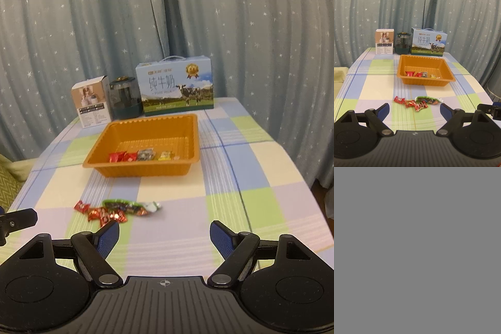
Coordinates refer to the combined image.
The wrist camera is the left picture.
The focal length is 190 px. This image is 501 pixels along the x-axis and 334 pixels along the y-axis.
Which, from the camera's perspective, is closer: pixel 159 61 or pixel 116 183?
pixel 116 183

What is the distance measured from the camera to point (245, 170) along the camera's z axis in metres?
0.431

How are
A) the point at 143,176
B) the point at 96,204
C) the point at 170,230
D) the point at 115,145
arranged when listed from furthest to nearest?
1. the point at 115,145
2. the point at 143,176
3. the point at 96,204
4. the point at 170,230

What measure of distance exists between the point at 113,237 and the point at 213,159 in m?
0.407

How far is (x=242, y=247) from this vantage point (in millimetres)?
76

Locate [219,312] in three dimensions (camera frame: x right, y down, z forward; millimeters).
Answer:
(14, 39, 40)

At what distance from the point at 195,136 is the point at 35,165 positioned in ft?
1.886

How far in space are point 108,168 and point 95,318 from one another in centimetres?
42.3

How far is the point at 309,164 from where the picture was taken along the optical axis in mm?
1062

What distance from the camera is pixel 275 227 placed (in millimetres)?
300

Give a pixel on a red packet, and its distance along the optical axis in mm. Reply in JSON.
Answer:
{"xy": [82, 206], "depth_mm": 387}

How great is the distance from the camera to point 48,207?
1.376 feet

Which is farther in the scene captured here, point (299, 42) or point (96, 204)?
point (299, 42)

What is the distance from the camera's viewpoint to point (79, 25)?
0.662 m

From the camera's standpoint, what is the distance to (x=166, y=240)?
0.320m

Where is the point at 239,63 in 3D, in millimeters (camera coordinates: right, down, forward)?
(345, -497, 777)

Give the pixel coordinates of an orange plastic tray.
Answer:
[192, 147]

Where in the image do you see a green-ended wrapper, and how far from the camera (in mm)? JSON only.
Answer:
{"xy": [129, 206], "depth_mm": 362}

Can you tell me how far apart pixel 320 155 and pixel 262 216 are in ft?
3.506

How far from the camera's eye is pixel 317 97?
2.667 feet
